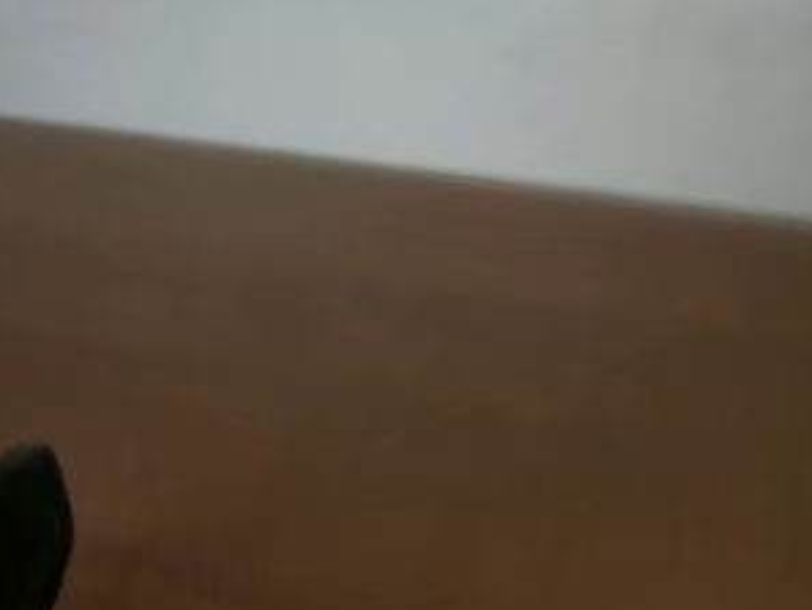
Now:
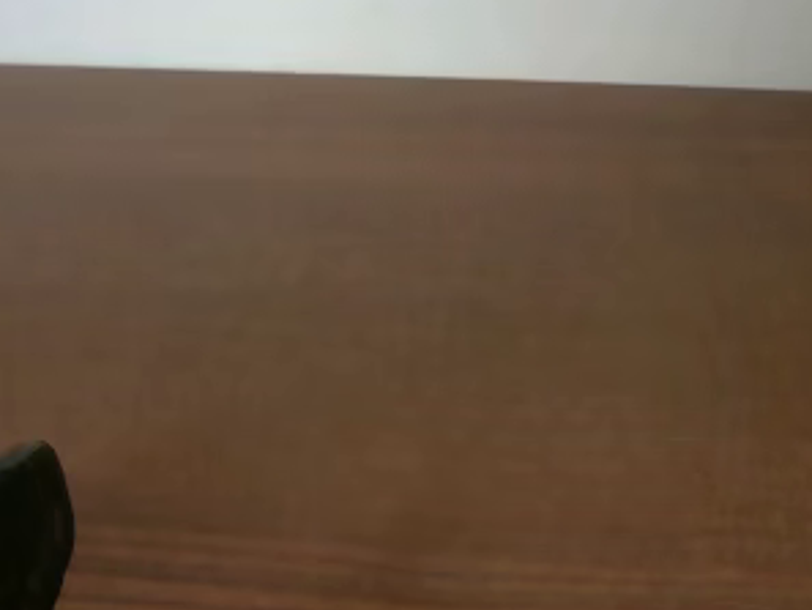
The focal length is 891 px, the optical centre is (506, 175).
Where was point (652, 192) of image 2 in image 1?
[776, 330]
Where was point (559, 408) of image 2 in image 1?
[673, 545]
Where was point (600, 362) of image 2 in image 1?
[716, 502]
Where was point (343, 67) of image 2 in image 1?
[480, 170]
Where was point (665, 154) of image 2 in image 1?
[791, 292]
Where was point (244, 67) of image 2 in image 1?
[388, 161]
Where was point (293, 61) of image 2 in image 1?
[435, 160]
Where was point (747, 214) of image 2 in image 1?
out of view
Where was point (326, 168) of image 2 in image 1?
[459, 270]
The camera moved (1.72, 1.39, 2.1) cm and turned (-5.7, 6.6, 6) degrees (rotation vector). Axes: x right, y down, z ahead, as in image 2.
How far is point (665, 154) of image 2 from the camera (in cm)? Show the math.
In image 1: (791, 292)
Lens distortion: small
With the camera's turn undone = (791, 292) rotated by (5.7, -6.6, -6) degrees = (686, 177)
Shift in y = 177 - 154 = 23 px
Pixels from centre = 177 - 175 = 2 px
Depth = (focal length * move down - pixels from centre * move ahead) / shift = (891 * 1.39 - 2 * 2.1) / 23 = (1238.49 - 4.2) / 23 = 1234.29 / 23 = 53.7 cm
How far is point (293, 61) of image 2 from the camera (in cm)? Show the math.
In image 1: (435, 160)
Lens distortion: small
With the camera's turn undone = (435, 160) rotated by (5.7, -6.6, -6) degrees = (324, 83)
Shift in x = 324 - 293 = 31 px
Pixels from centre = 324 - 506 = -182 px
Depth = (focal length * move right - pixels from centre * move ahead) / shift = (891 * 1.72 - (-182) * 2.1) / 31 = (1532.52 - (-382.2)) / 31 = 1914.72 / 31 = 61.8 cm
